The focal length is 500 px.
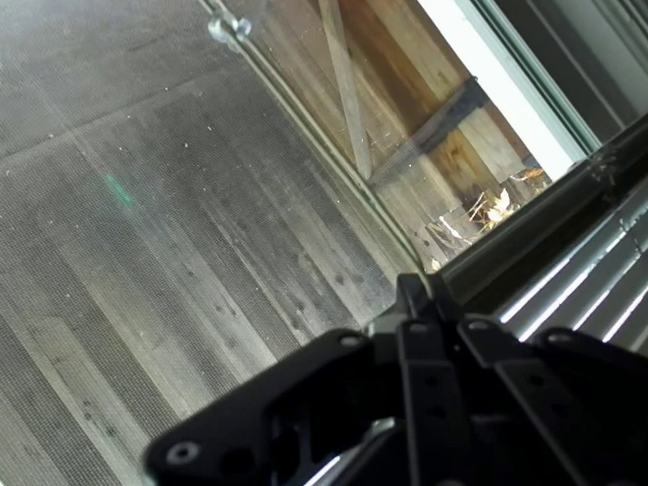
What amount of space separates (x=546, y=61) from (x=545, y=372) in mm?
404

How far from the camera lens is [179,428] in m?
0.092

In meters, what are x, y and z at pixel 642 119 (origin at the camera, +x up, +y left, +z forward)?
(0.104, -0.267, 0.411)

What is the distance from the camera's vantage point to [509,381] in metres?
0.097

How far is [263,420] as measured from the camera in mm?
93

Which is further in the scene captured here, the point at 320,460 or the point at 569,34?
the point at 569,34

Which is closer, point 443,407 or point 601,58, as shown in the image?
point 443,407

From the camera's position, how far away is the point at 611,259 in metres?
0.357

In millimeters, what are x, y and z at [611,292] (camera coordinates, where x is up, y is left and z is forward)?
(-35, -204, 347)

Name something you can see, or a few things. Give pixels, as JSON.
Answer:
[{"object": "cord", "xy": [333, 152]}]

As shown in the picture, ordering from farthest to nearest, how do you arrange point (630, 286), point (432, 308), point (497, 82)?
point (497, 82)
point (630, 286)
point (432, 308)

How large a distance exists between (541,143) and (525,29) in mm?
134

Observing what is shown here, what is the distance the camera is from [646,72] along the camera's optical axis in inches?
16.34

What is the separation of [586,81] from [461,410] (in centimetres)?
43.3

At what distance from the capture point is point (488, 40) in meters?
0.472

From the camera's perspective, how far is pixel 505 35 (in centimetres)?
43.6

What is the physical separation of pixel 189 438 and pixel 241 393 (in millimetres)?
15

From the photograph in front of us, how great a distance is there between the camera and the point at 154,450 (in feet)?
0.281
